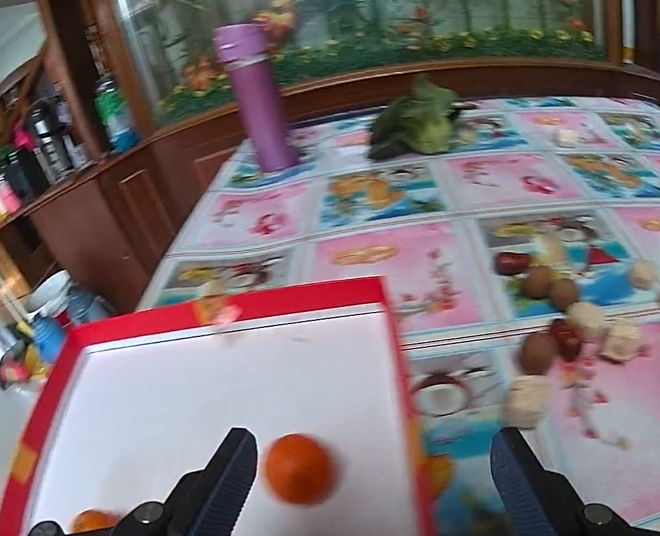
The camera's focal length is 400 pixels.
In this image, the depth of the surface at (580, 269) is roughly 26.2 centimeters.
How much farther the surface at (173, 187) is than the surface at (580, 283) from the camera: 120.9 centimeters.
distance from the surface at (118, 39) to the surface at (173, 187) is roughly 65.1 centimeters
